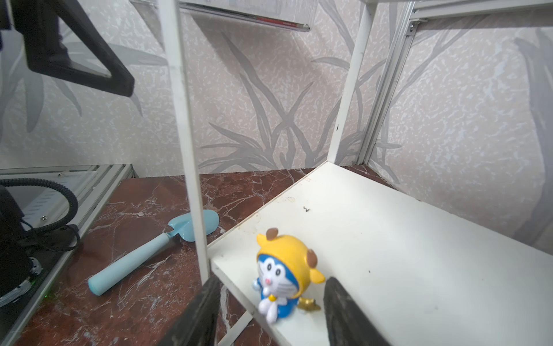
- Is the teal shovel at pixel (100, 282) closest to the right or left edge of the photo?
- left
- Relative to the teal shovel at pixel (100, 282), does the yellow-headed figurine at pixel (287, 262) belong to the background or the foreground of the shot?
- the foreground
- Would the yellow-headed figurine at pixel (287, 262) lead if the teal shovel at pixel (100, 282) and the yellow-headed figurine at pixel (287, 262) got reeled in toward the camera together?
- yes
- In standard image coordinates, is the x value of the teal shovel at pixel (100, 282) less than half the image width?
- yes
